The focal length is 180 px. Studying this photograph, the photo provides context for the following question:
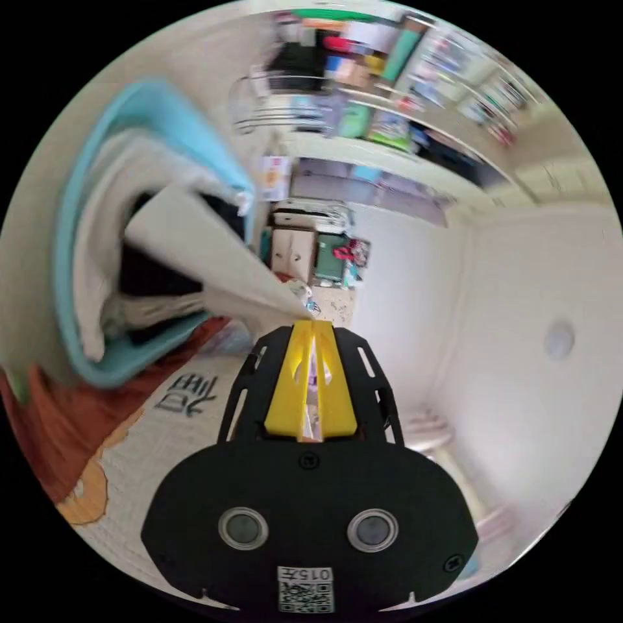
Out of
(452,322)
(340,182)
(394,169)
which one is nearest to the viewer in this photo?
(394,169)

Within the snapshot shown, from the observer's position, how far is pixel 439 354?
2.518 m

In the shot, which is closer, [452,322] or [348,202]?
[348,202]

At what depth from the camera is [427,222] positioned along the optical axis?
6.451 feet

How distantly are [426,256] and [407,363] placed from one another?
5.305ft

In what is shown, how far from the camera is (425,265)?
214.8 cm

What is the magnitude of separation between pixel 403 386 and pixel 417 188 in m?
2.943

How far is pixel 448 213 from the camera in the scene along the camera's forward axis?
1.871 meters

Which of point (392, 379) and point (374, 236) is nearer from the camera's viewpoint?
point (374, 236)

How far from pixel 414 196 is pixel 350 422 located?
267.6 cm

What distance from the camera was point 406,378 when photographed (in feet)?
8.740

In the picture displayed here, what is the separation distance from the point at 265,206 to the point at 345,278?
44.48 inches

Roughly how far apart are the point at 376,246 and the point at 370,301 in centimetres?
72.0

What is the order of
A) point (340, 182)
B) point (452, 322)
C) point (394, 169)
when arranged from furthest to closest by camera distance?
point (452, 322) > point (340, 182) > point (394, 169)

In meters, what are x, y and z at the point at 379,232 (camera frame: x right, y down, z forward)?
(0.801, -1.065, 2.062)

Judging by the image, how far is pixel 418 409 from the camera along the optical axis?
284.2 centimetres

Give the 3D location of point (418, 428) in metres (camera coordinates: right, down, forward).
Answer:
(1.698, 1.846, 2.385)

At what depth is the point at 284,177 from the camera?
1256 mm

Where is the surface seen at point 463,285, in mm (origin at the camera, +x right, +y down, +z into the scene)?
(2149, -460, 2111)

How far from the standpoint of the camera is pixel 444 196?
1634 millimetres

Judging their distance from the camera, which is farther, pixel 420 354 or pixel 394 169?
pixel 420 354

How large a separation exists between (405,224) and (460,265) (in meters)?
1.055

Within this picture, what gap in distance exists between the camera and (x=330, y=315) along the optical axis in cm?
238.5
